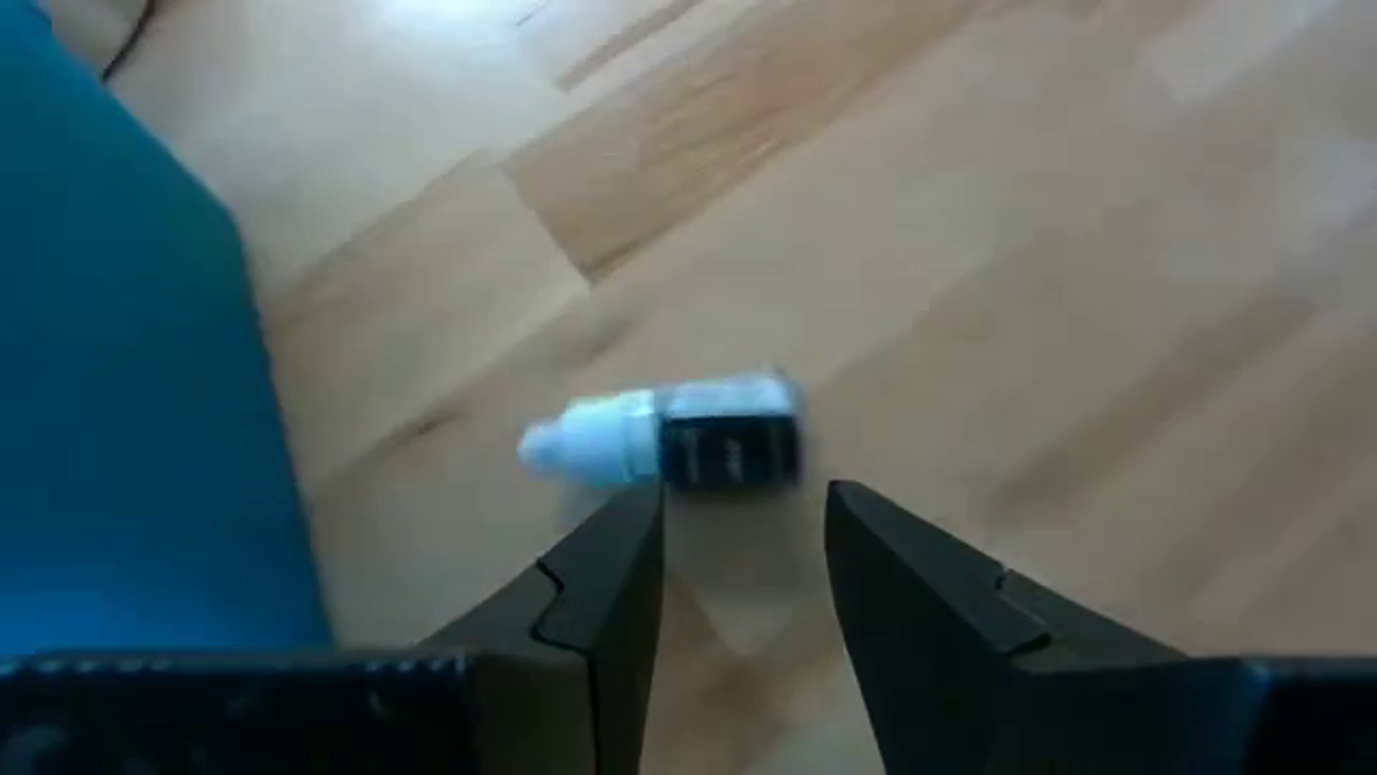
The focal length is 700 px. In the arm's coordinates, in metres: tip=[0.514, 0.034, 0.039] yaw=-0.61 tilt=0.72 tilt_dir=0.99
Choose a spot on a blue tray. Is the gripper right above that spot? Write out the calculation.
Blue tray: pixel (119, 388)
Going straight down, the gripper lands at: (751, 536)
Gap right in the image ≈ -0.091 m
Gap up in the image ≈ 0.015 m
Image right, in the arm's axes = (cos(yaw), sin(yaw)) = (cos(-0.61), sin(-0.61)) = (0.820, -0.573)
Image up, in the arm's axes = (-sin(yaw), cos(yaw)) = (0.573, 0.820)
Move = gap right · image right + gap up · image up = -0.091 · (0.820, -0.573) + 0.015 · (0.573, 0.820) = (-0.066, 0.064) m
Goal = tip + move = (0.514, 0.034) + (-0.066, 0.064) = (0.448, 0.098) m
Length of the move = √((-0.066)² + 0.064²) = 0.092 m
Lined up (within 0.02 m)? 0.092 ≥ 0.02, so no
